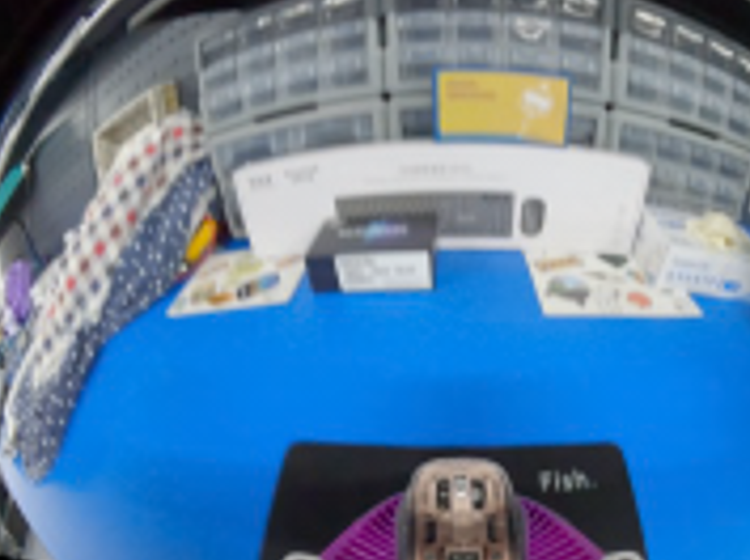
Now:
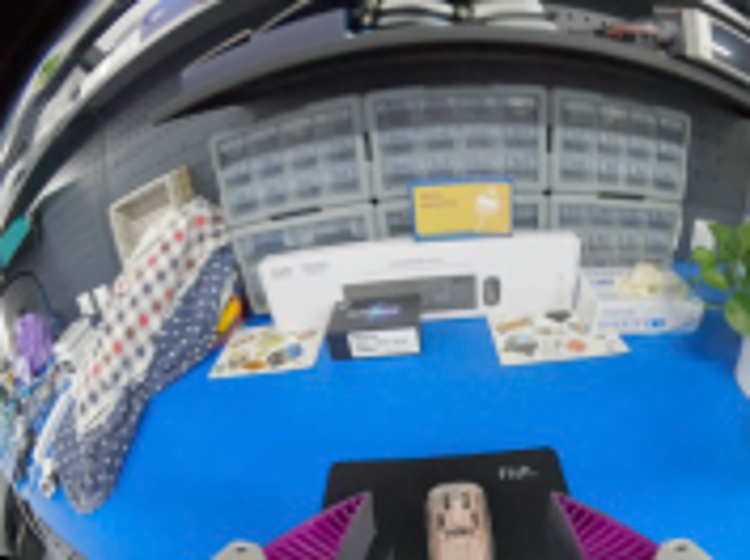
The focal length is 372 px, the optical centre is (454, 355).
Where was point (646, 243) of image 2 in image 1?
[716, 191]
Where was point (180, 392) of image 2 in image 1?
[136, 333]
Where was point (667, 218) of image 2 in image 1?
[740, 166]
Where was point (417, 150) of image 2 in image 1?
[446, 37]
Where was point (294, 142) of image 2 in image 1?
[291, 30]
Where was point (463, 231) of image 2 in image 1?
[502, 133]
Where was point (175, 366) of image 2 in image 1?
[134, 302]
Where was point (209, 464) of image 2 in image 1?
[148, 430]
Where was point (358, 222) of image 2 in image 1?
[363, 122]
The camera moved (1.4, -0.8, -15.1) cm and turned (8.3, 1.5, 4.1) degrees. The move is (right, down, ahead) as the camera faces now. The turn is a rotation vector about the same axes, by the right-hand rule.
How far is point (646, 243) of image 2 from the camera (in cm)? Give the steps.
In image 1: (716, 191)
Lens distortion: too large to triangulate
Depth ≈ 64.4 cm
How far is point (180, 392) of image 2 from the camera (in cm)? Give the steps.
In image 1: (136, 333)
Lens distortion: too large to triangulate
Depth ≈ 52.6 cm
